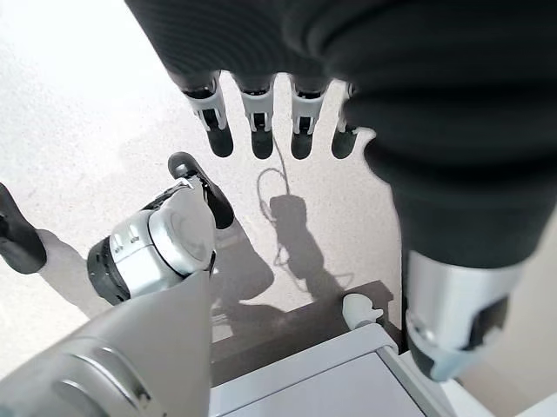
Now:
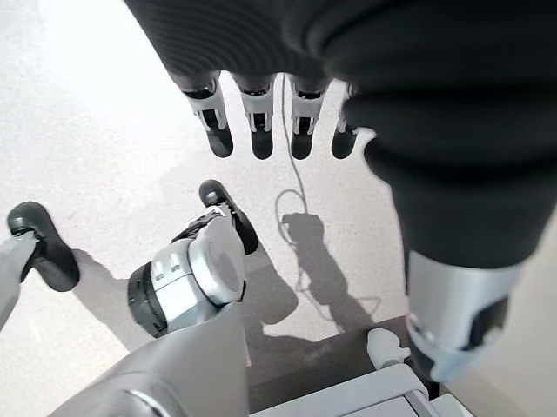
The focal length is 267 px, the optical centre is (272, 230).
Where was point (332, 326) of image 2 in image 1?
[307, 296]
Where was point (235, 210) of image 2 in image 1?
[207, 183]
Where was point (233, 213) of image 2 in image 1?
[205, 186]
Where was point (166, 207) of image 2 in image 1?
[134, 182]
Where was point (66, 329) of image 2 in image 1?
[38, 311]
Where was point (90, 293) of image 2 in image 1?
[60, 274]
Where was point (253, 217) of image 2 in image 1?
[228, 192]
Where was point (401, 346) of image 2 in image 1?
[374, 308]
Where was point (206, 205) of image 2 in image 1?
[175, 178]
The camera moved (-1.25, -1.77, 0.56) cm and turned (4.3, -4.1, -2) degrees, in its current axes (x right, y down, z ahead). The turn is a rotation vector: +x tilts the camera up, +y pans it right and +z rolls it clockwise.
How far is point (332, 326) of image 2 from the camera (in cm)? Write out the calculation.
Same point in image 1: (307, 296)
Lens distortion: small
Corrected for the turn = (307, 296) rotated by (-4.3, 4.1, 2) degrees = (325, 320)
Parallax in x = 325 - 332 = -7 px, too small to triangulate
Depth by eye ~ 73.3 cm
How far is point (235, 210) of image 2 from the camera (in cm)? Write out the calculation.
Same point in image 1: (207, 183)
Lens distortion: small
Corrected for the turn = (207, 183) rotated by (-4.3, 4.1, 2) degrees = (229, 202)
Parallax in y = 202 - 210 = -8 px, too small to triangulate
Depth by eye ~ 61.7 cm
